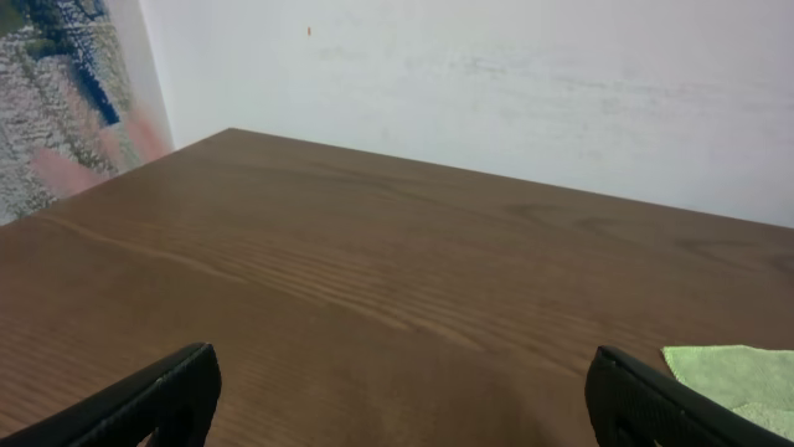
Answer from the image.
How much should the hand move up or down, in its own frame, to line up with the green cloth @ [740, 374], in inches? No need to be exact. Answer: 7 in down
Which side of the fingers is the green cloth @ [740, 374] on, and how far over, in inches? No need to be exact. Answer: 10 in to the right
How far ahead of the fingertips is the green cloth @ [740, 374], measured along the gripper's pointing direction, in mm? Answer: 156 mm
